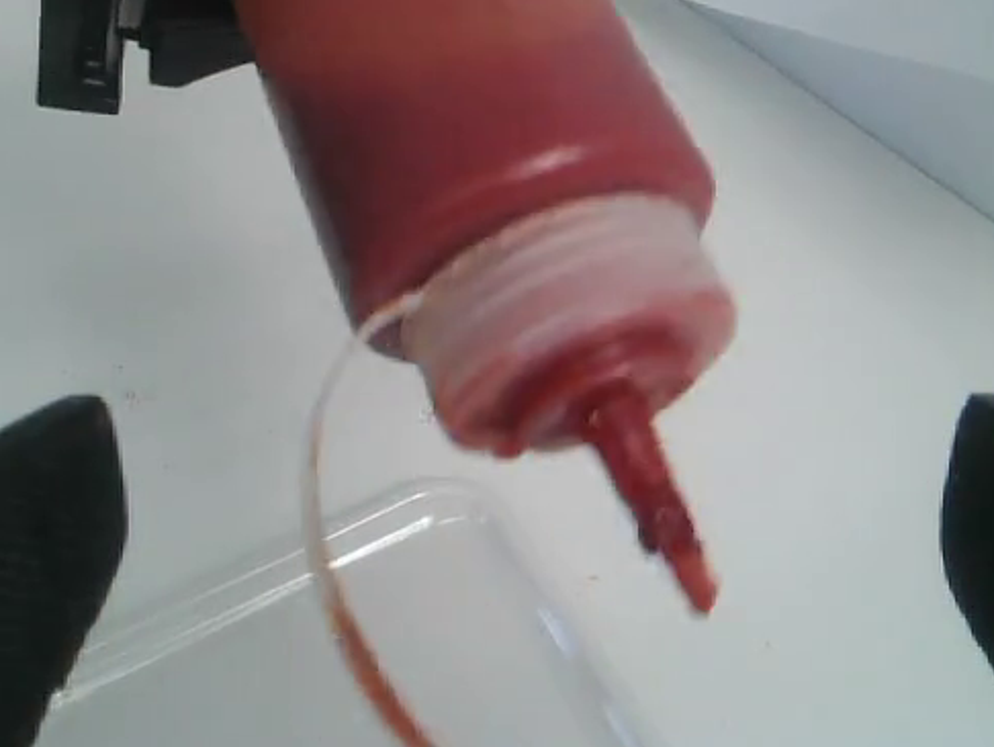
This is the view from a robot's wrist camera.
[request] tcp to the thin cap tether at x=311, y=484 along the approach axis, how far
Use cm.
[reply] 27.5 cm.
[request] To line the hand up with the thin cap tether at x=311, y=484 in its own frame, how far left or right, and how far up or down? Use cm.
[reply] 8.7 cm to the left / 18.1 cm down.
